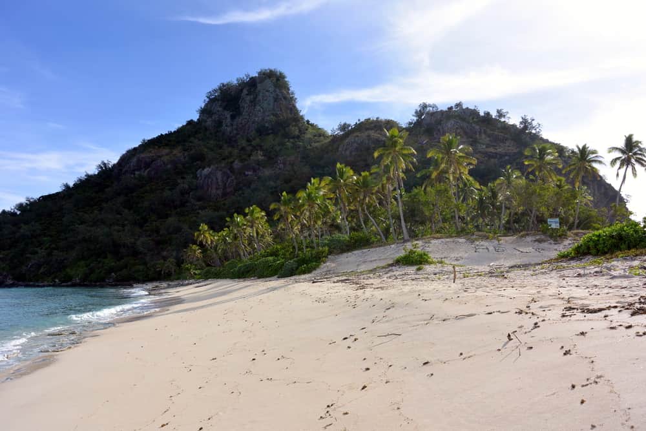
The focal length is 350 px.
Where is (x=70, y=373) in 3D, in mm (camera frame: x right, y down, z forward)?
(-6834, 4288, 9594)

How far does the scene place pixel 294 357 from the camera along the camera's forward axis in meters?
7.51

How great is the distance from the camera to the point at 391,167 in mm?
35000

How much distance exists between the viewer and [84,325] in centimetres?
1855

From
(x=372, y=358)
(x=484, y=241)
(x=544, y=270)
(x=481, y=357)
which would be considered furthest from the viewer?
(x=484, y=241)

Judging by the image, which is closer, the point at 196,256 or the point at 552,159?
the point at 552,159

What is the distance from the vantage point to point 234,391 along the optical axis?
247 inches

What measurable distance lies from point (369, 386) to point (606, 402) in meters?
2.86

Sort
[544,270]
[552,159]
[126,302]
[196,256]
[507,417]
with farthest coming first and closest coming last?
1. [196,256]
2. [552,159]
3. [126,302]
4. [544,270]
5. [507,417]

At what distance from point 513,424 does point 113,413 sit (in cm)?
656

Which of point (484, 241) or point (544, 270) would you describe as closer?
point (544, 270)

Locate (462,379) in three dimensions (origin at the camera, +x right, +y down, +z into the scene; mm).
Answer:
(1830, 2147, 4633)

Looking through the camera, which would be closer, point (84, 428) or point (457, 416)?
point (457, 416)

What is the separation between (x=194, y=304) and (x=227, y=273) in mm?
29350

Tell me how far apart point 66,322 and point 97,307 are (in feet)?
33.6

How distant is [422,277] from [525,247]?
15.3 metres

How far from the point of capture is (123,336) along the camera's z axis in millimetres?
14352

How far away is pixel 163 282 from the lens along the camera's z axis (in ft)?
238

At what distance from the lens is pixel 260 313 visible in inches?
573

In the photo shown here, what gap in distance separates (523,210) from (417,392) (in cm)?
5114

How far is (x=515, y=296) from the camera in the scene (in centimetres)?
817

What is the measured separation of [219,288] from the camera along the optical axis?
35.8 metres

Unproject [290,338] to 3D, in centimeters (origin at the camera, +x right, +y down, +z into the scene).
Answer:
(-84, 318, 912)
